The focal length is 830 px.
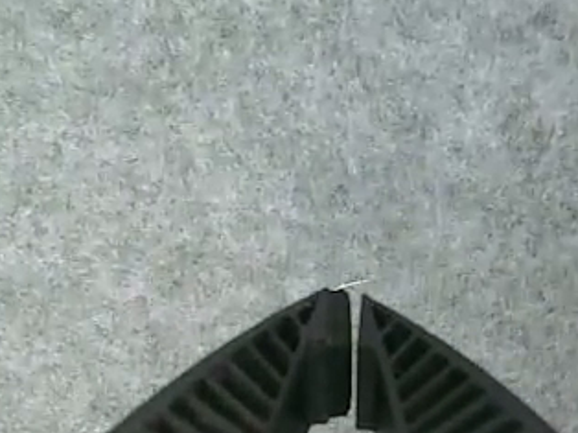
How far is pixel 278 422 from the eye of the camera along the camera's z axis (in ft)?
0.352

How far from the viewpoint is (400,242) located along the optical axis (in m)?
0.248

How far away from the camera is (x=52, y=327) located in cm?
26.9

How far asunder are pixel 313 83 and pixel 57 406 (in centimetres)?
13.0

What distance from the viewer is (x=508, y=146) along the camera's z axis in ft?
0.778

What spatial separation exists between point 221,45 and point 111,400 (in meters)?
0.117

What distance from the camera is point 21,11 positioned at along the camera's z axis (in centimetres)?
24.5

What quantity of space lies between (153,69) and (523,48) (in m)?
0.106

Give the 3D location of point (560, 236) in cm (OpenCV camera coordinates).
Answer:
(8.1, 0.6, 24.2)

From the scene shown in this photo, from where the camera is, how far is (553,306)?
247mm

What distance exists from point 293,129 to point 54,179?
72 millimetres

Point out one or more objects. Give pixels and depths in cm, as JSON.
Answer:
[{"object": "grey mat", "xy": [573, 15], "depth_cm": 22.5}]

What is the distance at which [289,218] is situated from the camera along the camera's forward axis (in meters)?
0.251

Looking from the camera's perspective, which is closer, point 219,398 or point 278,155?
point 219,398

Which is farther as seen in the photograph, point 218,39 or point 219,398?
point 218,39

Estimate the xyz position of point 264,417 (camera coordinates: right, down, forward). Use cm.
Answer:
(-0.3, 2.5, 10.8)

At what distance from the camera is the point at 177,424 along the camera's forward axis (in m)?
0.102
